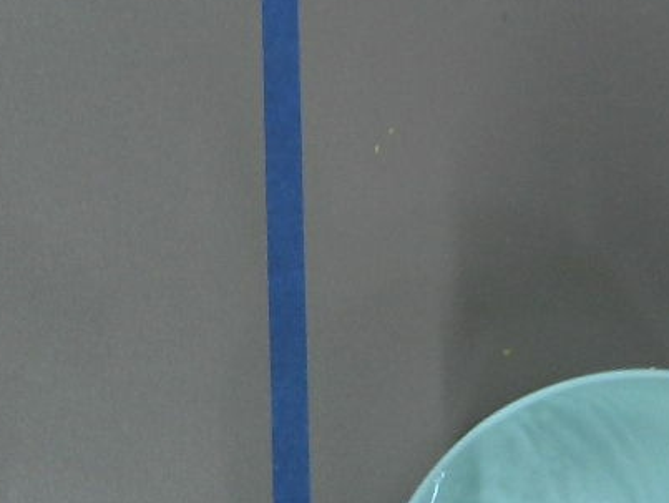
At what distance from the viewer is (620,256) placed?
258 millimetres

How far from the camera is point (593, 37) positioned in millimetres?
256

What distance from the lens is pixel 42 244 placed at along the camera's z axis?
26.9cm

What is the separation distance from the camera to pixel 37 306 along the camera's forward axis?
0.885ft

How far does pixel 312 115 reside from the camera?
0.860 ft

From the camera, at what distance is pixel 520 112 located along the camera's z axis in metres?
0.258

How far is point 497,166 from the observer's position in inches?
10.18

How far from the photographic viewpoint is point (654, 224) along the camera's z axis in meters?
0.257
